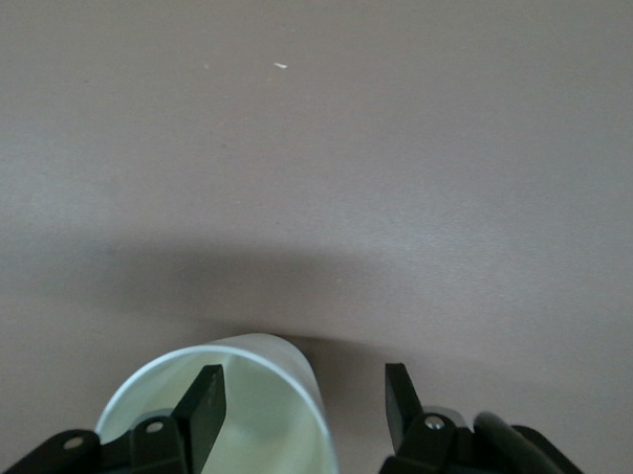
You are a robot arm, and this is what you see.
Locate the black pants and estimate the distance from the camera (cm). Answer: no black pants in this image
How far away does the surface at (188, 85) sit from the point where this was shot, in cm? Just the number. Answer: 21.1
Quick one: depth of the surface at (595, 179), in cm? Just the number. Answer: 20.2
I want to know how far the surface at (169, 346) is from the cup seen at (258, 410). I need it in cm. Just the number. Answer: 5.4
